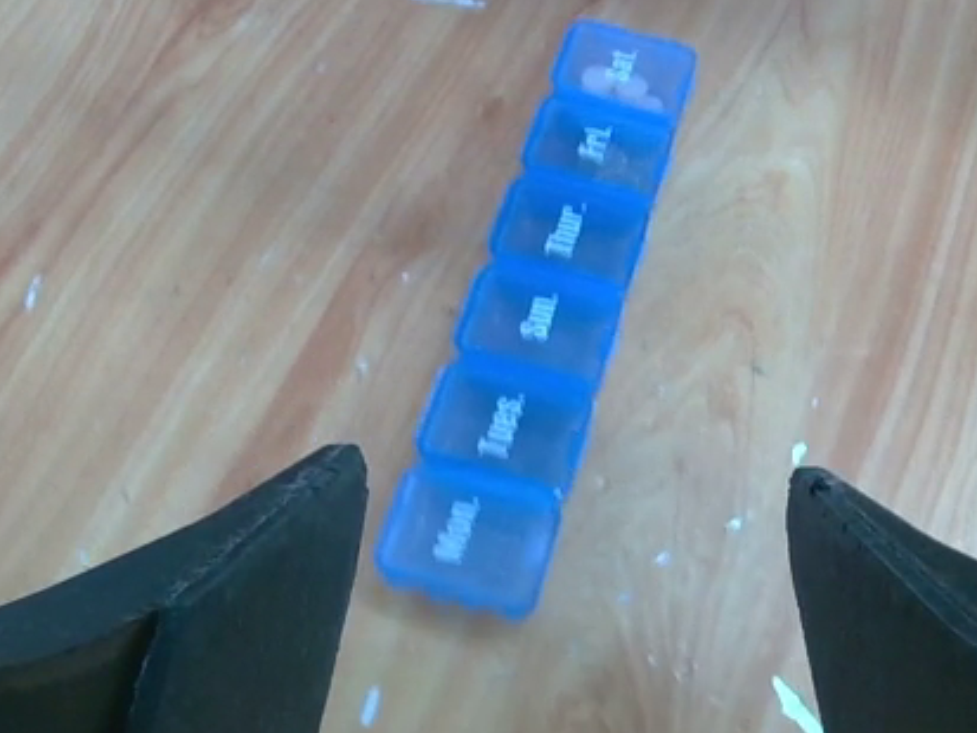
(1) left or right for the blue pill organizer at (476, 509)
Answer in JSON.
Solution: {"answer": "left"}
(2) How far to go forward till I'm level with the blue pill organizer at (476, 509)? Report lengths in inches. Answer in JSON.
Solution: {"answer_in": 1.1}
